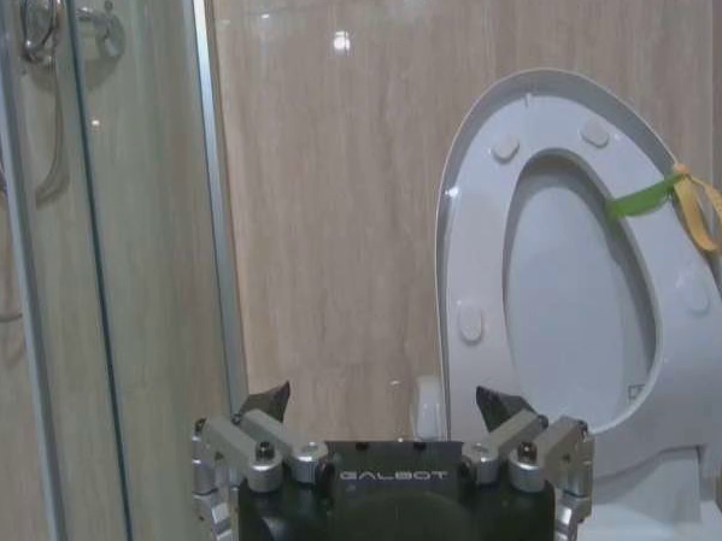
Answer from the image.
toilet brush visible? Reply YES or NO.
NO.
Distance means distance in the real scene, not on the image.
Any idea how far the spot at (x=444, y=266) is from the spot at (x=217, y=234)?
0.528 m.
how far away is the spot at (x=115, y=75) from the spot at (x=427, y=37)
0.590 m.
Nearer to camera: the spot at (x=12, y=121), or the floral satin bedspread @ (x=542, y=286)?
Floral satin bedspread not found.
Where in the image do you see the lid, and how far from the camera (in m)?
(x=581, y=281), 0.583 m
